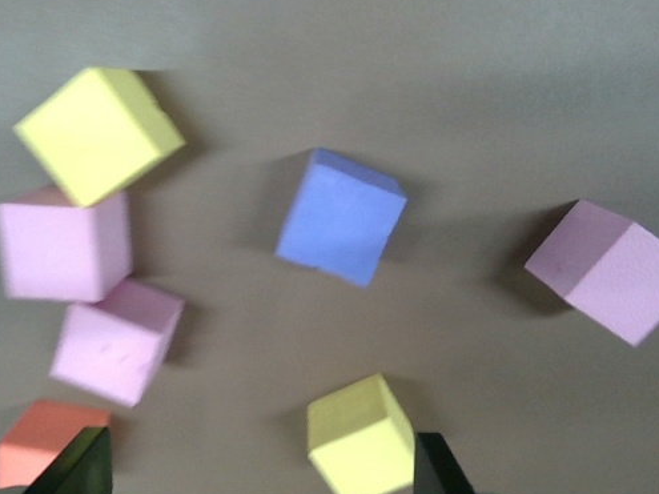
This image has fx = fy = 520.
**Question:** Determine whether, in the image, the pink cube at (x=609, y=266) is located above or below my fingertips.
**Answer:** above

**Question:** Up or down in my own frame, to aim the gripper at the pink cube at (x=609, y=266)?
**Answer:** up

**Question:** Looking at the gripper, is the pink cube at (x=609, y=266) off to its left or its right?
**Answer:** right

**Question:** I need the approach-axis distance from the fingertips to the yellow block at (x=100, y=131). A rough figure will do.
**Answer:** approximately 14 centimeters

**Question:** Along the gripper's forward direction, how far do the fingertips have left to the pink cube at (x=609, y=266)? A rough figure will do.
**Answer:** approximately 15 centimeters

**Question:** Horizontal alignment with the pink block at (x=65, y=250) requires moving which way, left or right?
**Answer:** left

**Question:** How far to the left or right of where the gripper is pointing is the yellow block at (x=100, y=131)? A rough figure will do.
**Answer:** left: 10 centimeters

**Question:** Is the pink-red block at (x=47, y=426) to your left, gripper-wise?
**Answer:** yes

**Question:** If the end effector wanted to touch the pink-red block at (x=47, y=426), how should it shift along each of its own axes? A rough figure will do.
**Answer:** left: 19 centimeters / down: 9 centimeters / forward: 23 centimeters

